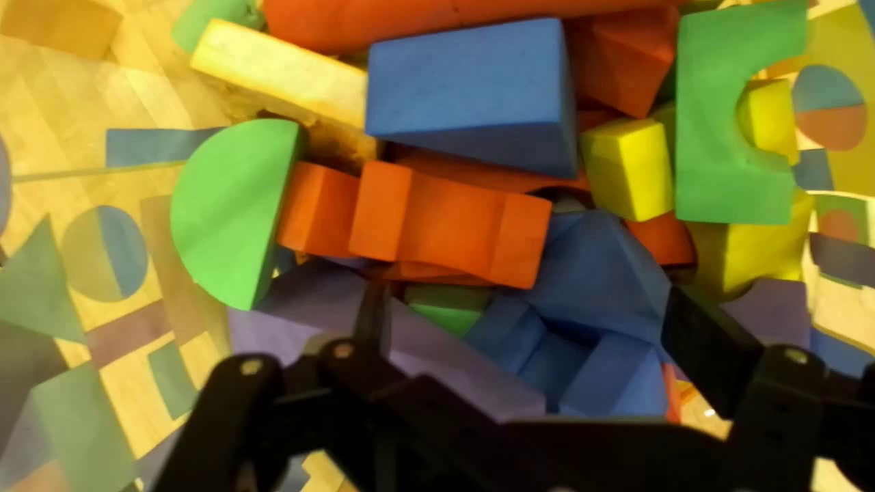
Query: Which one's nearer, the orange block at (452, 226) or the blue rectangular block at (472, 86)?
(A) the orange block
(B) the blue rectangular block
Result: B
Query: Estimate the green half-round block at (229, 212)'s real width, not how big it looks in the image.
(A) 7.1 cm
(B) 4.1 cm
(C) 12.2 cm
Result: B
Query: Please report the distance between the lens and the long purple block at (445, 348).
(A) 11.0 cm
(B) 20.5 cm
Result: B
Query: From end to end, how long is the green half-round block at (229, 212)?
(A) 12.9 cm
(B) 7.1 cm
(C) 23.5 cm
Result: B
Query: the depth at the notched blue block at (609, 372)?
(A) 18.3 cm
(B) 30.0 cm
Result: A
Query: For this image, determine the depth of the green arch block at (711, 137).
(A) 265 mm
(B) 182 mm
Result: B
